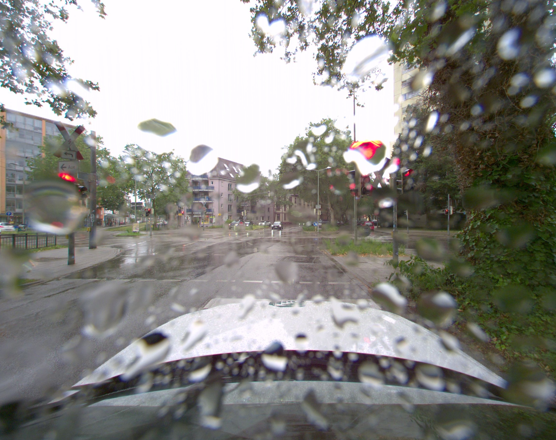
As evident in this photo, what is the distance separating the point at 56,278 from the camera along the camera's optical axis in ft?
20.3

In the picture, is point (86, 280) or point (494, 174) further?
point (494, 174)

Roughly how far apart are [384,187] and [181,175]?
37.4 m

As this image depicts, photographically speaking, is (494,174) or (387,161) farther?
(494,174)

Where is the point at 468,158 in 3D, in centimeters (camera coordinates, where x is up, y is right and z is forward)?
(771, 2440, 2694)

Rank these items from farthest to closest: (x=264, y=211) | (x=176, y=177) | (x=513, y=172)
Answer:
(x=264, y=211) > (x=176, y=177) > (x=513, y=172)

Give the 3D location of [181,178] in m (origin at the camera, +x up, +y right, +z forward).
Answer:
(7.08, -16.78, 38.13)

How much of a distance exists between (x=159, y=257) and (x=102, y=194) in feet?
10.4

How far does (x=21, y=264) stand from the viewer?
8173 millimetres

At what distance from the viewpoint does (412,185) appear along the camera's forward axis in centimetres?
659

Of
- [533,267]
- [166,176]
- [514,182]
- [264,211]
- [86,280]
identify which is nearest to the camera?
[86,280]

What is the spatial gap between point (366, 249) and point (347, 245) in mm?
861

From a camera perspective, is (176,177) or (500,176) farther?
(176,177)

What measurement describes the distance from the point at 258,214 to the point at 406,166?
6074 centimetres

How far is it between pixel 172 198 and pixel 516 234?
42.9 m

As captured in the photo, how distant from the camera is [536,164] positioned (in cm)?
2374

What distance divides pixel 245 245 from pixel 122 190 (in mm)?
19301

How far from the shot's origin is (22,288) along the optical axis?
17.0 feet

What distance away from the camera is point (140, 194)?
33.7 meters

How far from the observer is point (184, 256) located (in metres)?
9.19

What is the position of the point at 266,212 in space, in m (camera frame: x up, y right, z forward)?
(2.28, -3.74, 69.89)

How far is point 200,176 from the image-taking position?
5311cm

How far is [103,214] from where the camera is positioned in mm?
8393
